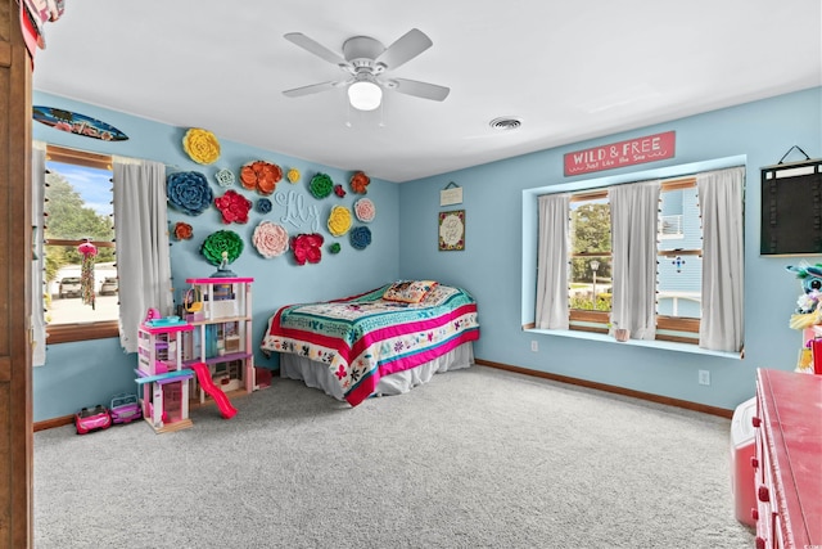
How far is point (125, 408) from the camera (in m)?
2.898
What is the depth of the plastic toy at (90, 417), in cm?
273.0
